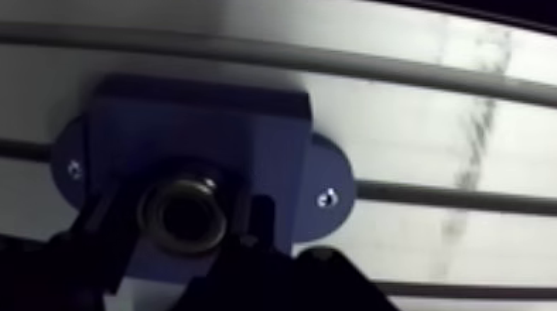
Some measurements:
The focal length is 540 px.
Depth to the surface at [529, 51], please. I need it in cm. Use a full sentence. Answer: The depth of the surface at [529, 51] is 18.6 centimeters.
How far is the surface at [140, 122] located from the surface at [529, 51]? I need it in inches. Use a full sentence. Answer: The straight-line distance between the surface at [140, 122] and the surface at [529, 51] is 5.6 inches.
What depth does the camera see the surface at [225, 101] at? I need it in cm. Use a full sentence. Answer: The surface at [225, 101] is at a depth of 17.9 centimeters.
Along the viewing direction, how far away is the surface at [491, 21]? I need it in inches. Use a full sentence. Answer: The surface at [491, 21] is at a depth of 7.2 inches.
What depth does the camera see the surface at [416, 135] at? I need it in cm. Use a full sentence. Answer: The surface at [416, 135] lies at roughly 20.2 centimeters from the camera.
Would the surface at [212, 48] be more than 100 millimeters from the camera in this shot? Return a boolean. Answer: True
